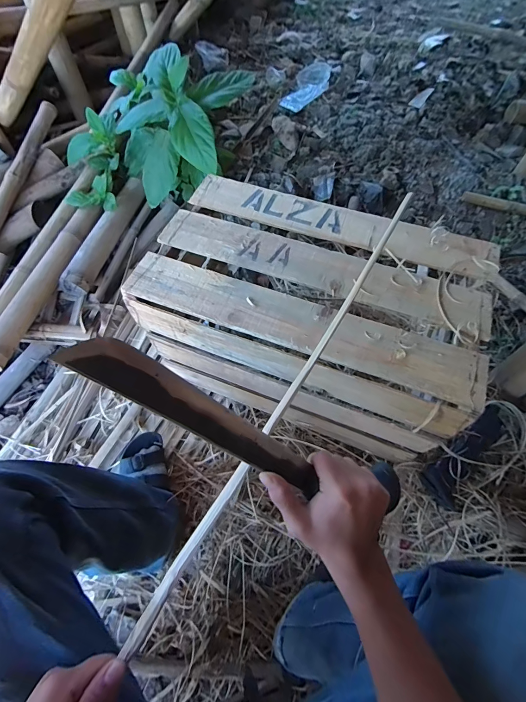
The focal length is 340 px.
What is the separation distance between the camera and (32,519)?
0.388 m

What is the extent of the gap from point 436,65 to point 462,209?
102.1 cm

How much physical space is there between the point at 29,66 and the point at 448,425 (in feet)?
3.931

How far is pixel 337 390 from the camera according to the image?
1.855 ft

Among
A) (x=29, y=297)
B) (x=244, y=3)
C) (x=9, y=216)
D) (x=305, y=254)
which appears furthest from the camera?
(x=244, y=3)

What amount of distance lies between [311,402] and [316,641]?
356 millimetres

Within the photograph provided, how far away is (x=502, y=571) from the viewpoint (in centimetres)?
38.3

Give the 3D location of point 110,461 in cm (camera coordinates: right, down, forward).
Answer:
(-35.3, 25.2, 78.2)

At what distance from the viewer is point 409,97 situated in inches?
58.89

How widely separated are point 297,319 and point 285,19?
2251 mm

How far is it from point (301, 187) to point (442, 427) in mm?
1036

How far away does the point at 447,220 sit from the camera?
117.8cm

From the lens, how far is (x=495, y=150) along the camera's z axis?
134.5 centimetres

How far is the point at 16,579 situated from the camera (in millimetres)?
354

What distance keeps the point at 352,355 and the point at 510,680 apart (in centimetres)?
35.4

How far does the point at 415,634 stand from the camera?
323mm

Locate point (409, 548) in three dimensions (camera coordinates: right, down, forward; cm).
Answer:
(27.7, 37.4, 66.8)

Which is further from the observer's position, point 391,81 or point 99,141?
point 391,81

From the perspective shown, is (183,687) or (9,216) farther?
(9,216)

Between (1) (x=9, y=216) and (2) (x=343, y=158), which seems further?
(2) (x=343, y=158)

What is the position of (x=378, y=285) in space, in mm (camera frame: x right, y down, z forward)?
(192, -110, 563)

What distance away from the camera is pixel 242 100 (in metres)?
1.461

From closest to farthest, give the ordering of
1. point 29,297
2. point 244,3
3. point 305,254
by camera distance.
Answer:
point 305,254
point 29,297
point 244,3
